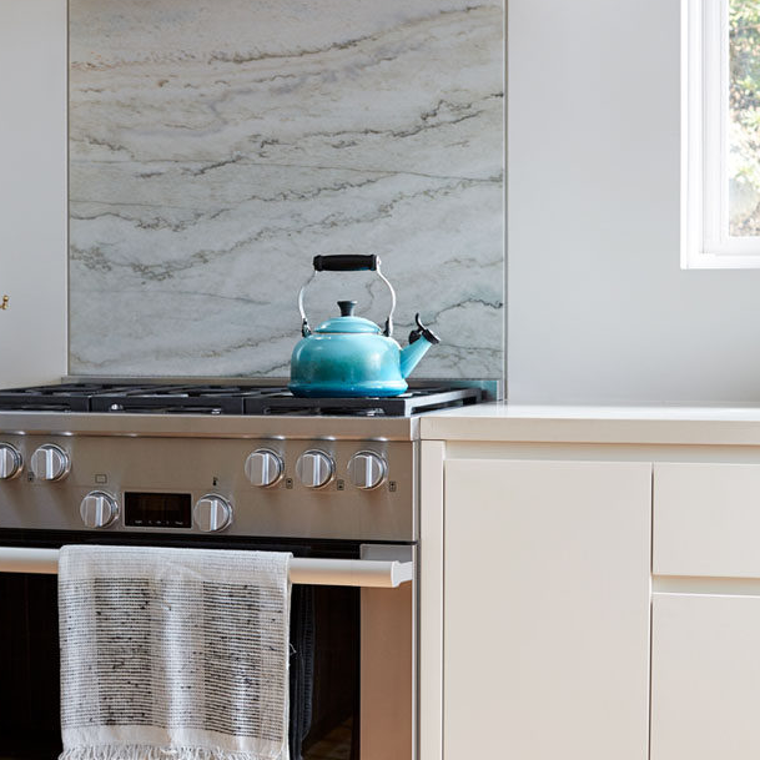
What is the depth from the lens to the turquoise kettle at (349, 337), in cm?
275.6
